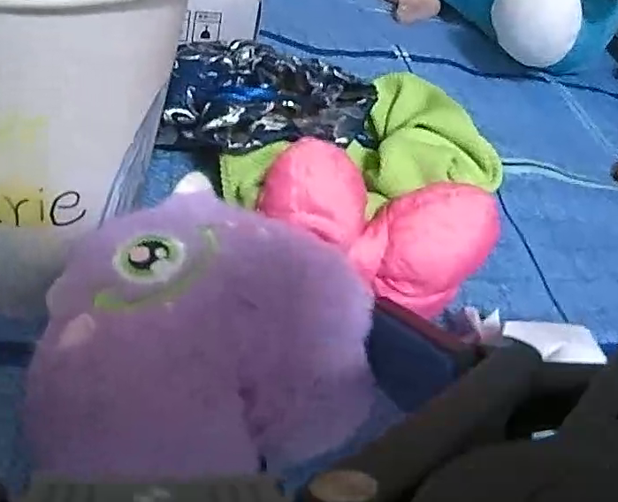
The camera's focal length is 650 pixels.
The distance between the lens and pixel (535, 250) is 9.2 inches.
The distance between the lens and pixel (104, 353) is 4.7 inches.
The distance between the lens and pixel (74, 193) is 5.3 inches.
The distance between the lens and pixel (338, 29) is 14.4 inches.
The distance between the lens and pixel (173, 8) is 4.8 inches.
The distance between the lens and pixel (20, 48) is 4.1 inches.
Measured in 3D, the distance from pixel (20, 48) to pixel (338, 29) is 11.3 inches.
